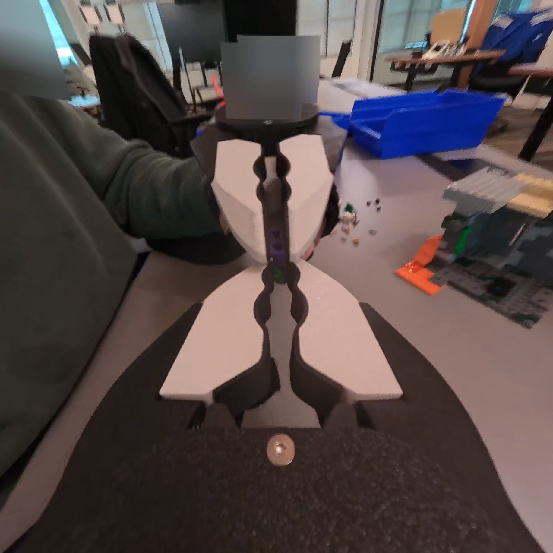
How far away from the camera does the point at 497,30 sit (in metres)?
2.77

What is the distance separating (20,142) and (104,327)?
0.19m

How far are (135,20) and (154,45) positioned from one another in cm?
43.3

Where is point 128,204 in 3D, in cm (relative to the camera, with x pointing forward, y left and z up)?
(34.4, 20.6, 10.0)

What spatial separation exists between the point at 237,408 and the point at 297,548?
0.04 meters

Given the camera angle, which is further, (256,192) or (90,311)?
(90,311)

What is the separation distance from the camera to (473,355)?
0.708 feet

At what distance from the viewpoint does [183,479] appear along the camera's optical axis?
0.04 metres

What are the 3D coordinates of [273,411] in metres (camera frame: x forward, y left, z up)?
(0.196, 0.002, -0.110)

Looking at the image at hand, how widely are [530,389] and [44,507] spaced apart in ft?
1.21

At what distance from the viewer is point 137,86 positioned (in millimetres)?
1067

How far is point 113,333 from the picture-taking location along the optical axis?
10.63 inches

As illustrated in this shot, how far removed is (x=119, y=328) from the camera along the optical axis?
276 mm

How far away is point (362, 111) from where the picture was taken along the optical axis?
70.3 cm

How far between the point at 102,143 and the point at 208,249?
0.633 ft

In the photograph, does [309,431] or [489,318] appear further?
[489,318]

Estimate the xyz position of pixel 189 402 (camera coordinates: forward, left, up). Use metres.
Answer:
(0.062, 0.022, -0.032)

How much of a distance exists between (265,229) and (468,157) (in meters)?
0.71

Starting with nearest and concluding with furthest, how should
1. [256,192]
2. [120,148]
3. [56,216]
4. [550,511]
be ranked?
[256,192], [550,511], [56,216], [120,148]

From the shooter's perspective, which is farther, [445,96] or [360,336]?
[445,96]

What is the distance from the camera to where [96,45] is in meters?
0.98

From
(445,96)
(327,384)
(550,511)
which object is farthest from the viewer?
(445,96)

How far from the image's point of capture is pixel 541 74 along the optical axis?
1443mm
